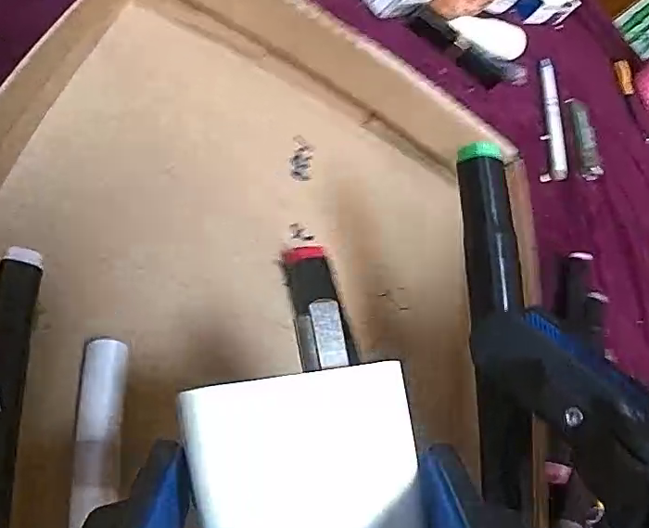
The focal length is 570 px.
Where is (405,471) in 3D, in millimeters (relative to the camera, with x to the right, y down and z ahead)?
(16, 41, 107)

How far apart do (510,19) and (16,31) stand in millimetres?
416

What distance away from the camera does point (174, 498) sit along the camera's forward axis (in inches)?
3.85

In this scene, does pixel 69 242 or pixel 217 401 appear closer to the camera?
pixel 217 401

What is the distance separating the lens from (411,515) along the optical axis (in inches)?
4.09

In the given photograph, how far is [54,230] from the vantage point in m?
0.17

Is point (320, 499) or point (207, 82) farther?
point (207, 82)

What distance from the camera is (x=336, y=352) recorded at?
0.19 metres

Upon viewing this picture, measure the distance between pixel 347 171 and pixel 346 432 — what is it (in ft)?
0.53

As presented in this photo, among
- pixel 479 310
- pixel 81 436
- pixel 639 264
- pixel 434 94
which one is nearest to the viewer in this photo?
pixel 81 436

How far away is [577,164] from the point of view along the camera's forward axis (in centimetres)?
40.4

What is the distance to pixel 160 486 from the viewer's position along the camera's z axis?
0.09m

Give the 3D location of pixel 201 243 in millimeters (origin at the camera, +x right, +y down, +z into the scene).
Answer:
(-42, -7, 194)

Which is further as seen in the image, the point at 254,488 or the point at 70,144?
the point at 70,144

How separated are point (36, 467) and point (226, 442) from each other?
0.237ft

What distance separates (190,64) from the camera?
229mm

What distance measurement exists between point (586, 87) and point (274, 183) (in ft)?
1.36

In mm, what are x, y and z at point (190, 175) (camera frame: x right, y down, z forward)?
(-49, -33, 204)

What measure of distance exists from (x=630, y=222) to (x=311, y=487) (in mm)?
424

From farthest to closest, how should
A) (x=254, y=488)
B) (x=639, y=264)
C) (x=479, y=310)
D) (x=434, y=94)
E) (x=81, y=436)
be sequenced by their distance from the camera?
(x=639, y=264), (x=434, y=94), (x=479, y=310), (x=81, y=436), (x=254, y=488)

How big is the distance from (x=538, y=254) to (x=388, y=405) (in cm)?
24.1

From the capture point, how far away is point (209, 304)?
18.5 centimetres

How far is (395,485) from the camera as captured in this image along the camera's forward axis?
10.5 cm
